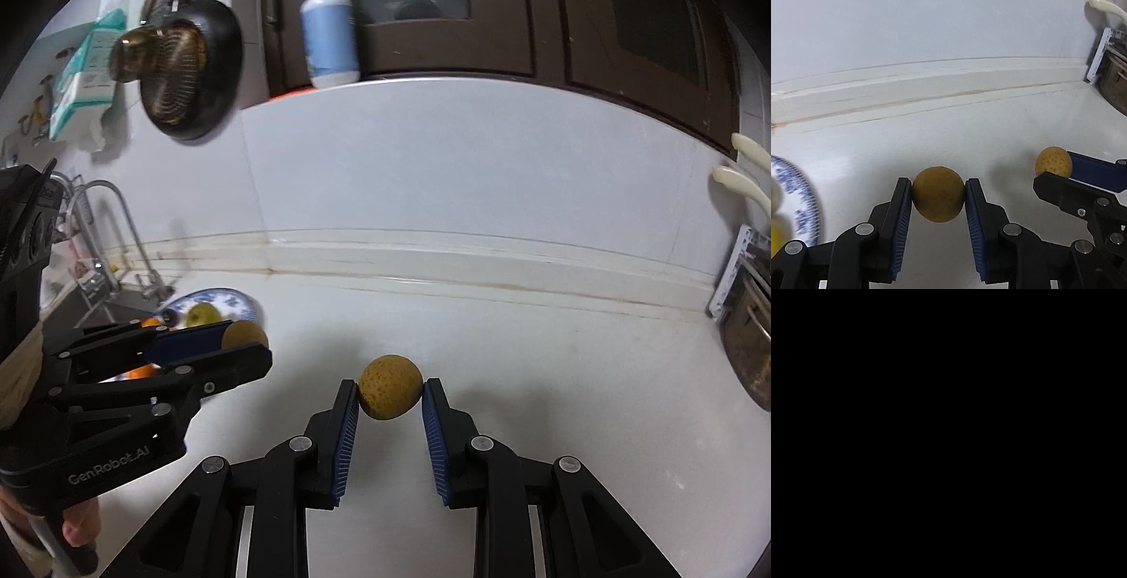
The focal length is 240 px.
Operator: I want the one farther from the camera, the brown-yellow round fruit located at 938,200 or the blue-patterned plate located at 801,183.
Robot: blue-patterned plate
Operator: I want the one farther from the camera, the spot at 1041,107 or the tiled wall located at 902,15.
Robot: spot at 1041,107
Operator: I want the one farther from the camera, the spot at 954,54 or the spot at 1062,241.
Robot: spot at 954,54
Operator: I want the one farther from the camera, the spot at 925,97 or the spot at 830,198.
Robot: spot at 925,97
